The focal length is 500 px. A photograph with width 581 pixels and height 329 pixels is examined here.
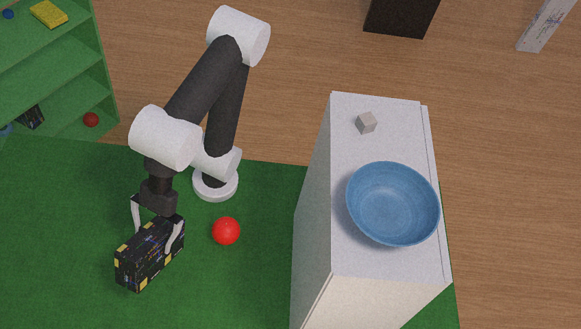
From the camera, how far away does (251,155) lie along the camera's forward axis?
2.218 m

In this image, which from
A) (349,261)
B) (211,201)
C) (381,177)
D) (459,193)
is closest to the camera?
(349,261)

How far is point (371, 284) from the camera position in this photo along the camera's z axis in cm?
79.1

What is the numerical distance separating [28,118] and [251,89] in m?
0.993

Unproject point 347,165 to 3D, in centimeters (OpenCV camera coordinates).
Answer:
(10.0, 0.2, 88.5)

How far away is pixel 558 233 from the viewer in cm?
220.8

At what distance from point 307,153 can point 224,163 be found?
103.7 cm

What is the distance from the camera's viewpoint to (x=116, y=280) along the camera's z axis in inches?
43.87

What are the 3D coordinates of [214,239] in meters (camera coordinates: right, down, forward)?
(-0.196, 0.194, 1.294)

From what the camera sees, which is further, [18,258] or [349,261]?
[18,258]

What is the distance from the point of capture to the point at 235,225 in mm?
1289

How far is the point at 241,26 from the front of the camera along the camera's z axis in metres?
1.024

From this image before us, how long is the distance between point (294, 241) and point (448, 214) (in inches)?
43.84

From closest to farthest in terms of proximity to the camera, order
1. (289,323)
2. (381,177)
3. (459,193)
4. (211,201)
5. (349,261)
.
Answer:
(349,261) → (381,177) → (289,323) → (211,201) → (459,193)

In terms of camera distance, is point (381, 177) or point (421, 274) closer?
point (421, 274)

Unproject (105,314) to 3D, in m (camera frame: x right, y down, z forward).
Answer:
(-0.439, 0.356, 1.184)

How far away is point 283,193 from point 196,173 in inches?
10.00

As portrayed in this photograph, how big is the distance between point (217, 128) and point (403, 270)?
59.8cm

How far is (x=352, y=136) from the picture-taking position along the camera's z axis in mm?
923

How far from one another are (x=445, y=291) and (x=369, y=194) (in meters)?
0.627

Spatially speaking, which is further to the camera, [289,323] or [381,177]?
[289,323]

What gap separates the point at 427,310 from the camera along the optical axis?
1.297 m

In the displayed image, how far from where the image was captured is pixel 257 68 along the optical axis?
2511 mm
